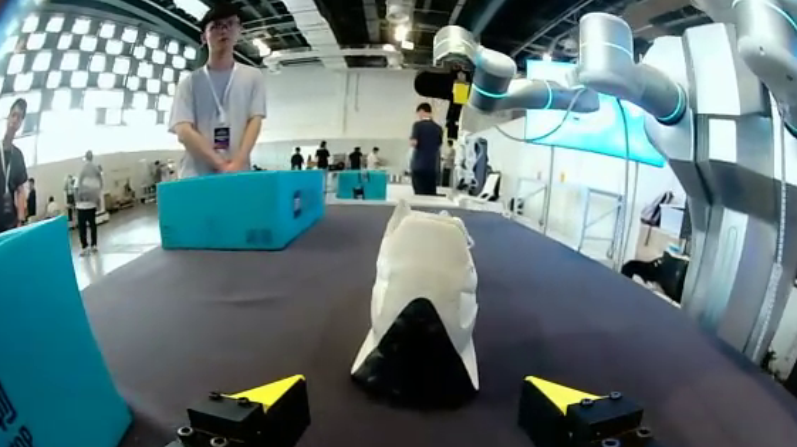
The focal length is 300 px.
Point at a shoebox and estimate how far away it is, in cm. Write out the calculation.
Position in the image: (354, 183)
Opposite edges: (337, 185), (385, 185)
Size in pixels = 385 − 337 = 48 px
Real size ≈ 27.6 cm
Distance = focal length × real size / size in pixels = 300 × 27.6 / 48 = 172.5 cm
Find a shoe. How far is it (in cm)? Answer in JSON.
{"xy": [414, 361], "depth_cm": 17.3}
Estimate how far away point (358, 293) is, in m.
0.357
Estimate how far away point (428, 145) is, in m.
3.036
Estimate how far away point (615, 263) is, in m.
2.980
